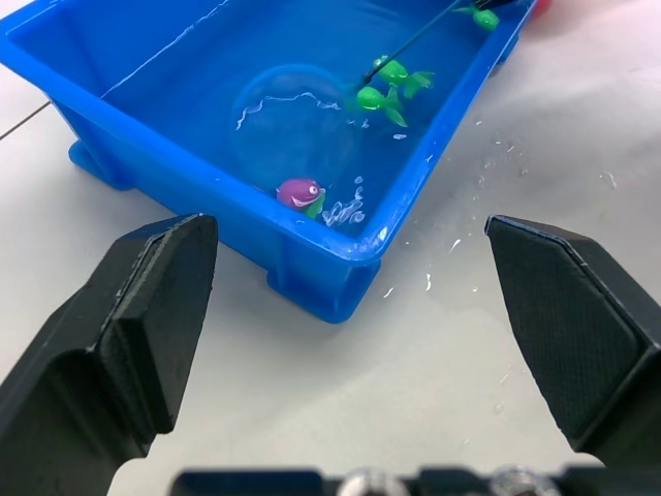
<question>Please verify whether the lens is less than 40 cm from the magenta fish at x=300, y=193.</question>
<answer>Yes</answer>
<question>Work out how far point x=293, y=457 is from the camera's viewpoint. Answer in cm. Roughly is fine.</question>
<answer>18 cm</answer>
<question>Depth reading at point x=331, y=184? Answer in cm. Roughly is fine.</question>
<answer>23 cm</answer>
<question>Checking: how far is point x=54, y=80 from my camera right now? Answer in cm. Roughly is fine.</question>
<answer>17 cm</answer>
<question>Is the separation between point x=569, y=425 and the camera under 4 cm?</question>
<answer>No</answer>
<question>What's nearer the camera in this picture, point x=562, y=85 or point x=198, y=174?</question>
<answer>Point x=198, y=174</answer>
